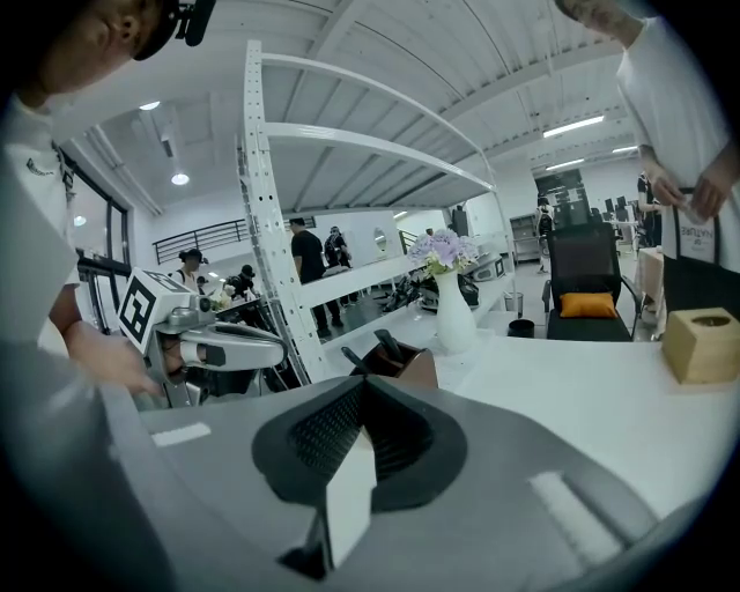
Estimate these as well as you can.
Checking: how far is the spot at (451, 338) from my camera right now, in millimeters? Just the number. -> 395
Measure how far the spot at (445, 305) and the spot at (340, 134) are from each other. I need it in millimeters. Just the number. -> 566
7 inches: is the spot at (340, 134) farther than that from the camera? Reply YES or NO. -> YES.
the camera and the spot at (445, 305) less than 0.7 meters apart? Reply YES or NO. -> YES.
